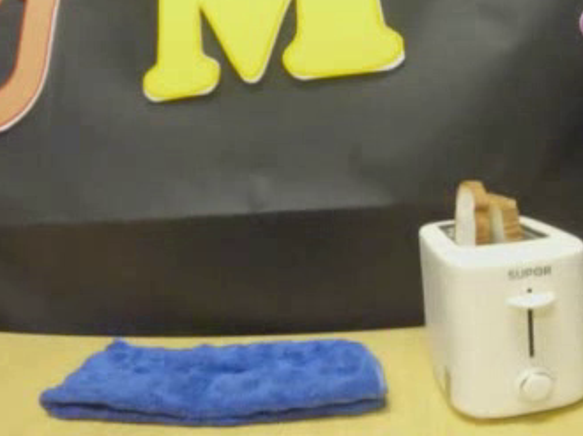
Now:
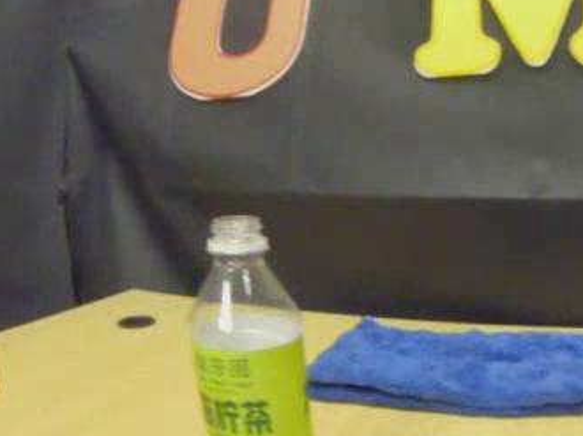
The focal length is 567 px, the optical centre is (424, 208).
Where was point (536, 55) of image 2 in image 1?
[251, 71]
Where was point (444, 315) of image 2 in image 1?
[192, 331]
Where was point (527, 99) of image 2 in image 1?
[248, 115]
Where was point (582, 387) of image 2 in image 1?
[287, 395]
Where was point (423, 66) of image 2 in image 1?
[151, 90]
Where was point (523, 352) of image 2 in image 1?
[248, 362]
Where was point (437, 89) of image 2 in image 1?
[166, 111]
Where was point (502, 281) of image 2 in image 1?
[237, 295]
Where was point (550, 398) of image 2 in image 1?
[263, 407]
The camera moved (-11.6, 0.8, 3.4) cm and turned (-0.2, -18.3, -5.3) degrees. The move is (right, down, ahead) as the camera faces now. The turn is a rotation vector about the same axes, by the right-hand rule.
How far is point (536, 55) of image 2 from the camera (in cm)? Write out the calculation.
Same point in image 1: (251, 71)
Lens distortion: too large to triangulate
Estimated depth ≈ 65.9 cm
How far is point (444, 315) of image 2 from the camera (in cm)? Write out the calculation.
Same point in image 1: (192, 331)
Lens distortion: too large to triangulate
Estimated depth ≈ 72.8 cm
